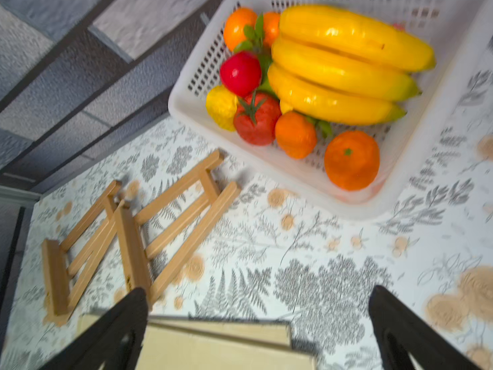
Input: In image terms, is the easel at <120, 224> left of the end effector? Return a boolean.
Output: True
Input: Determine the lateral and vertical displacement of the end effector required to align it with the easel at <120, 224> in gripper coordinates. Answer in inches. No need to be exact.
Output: 10 in left / 7 in down
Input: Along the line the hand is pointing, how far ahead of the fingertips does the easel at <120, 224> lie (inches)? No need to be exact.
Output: 11 in
